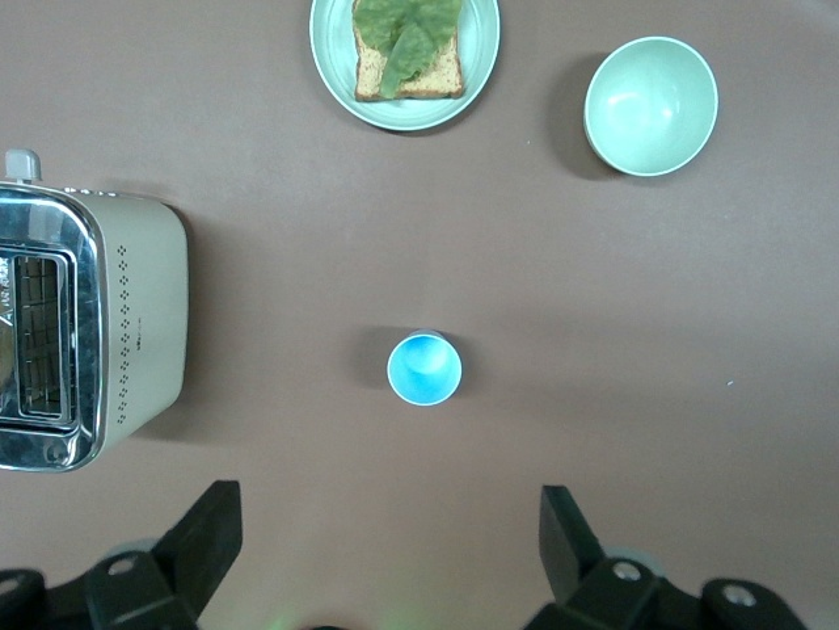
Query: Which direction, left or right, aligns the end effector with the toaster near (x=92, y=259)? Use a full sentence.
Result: Relative to the end effector, the toaster near (x=92, y=259) falls on the left.
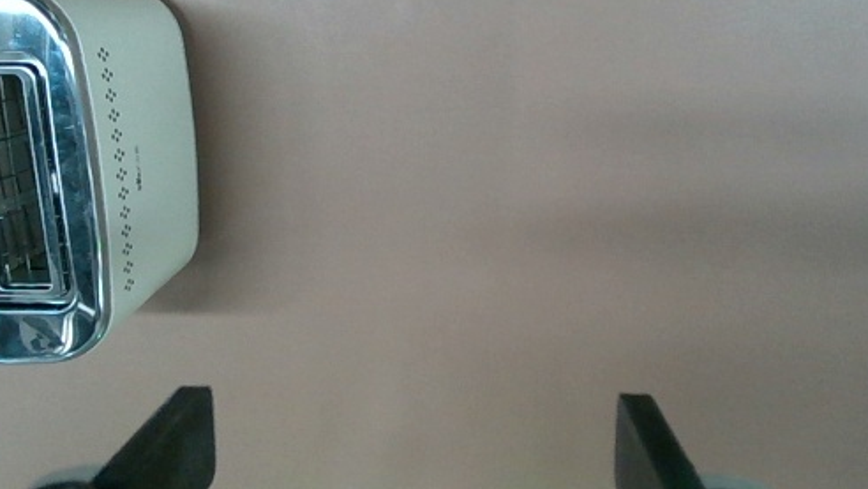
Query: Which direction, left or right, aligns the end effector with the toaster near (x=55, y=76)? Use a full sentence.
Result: Relative to the end effector, the toaster near (x=55, y=76) falls on the left.
